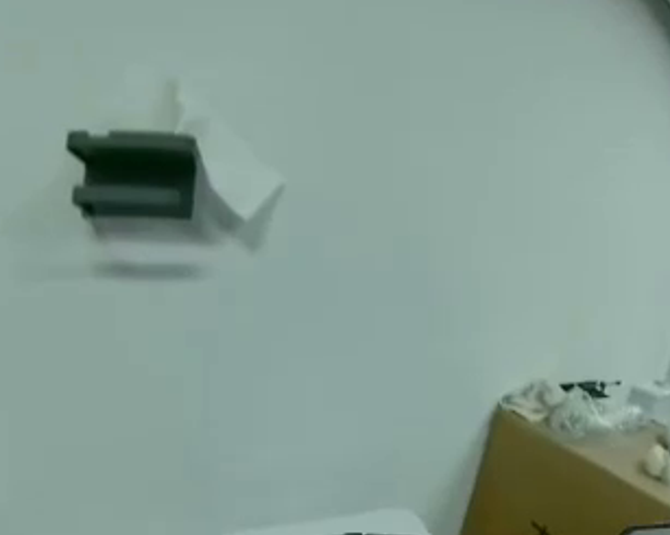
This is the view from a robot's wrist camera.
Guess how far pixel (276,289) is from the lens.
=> around 22.1 inches
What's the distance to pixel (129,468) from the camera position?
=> around 18.0 inches
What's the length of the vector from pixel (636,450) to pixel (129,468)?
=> around 43.5 inches
